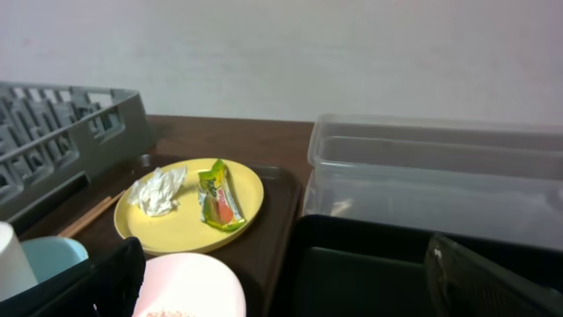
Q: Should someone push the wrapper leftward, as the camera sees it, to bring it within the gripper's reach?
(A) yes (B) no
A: (B)
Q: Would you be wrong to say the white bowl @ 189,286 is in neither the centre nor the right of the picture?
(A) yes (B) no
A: (B)
